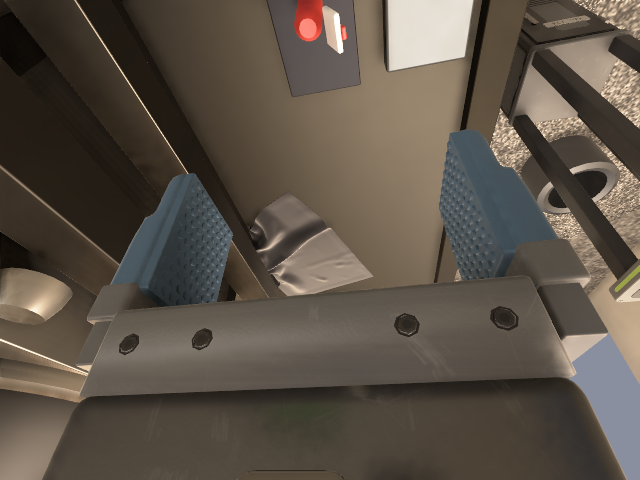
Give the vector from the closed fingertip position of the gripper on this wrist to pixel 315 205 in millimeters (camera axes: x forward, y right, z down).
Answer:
(447, -10, -43)

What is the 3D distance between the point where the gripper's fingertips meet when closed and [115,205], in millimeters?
230

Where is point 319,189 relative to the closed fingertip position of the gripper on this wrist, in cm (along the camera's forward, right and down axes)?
(41.6, -0.2, -6.7)

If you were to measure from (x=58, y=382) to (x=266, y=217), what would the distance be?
0.37 meters

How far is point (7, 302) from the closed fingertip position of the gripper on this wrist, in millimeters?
258

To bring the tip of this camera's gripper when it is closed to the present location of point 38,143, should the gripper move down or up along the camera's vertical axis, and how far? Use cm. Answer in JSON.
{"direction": "up", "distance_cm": 4.5}

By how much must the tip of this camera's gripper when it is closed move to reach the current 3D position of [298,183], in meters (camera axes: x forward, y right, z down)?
(0.406, -0.038, -0.076)

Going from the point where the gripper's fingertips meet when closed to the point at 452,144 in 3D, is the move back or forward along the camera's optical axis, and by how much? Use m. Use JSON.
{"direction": "back", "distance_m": 0.024}

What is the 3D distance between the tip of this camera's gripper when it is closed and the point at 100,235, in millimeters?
219

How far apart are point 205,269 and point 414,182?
470 mm

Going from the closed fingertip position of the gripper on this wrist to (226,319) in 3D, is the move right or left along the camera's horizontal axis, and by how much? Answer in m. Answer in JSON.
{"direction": "left", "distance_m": 0.022}

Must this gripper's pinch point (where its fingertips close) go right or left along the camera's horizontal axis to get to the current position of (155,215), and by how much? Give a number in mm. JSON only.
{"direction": "left", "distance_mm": 58}

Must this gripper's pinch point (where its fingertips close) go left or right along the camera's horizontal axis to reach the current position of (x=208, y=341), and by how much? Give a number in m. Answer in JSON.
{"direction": "left", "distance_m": 0.025}

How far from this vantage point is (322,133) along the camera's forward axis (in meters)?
0.46

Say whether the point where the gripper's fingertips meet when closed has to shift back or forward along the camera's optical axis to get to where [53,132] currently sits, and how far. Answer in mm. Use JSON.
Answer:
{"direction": "forward", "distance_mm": 95}

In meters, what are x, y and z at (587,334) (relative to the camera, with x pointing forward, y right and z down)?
(0.061, 0.052, 0.018)

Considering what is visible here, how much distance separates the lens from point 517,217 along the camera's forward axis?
0.08 m

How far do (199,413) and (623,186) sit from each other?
2037 millimetres

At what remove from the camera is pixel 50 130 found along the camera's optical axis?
223mm

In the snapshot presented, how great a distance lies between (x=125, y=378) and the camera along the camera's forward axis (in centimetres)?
6.6
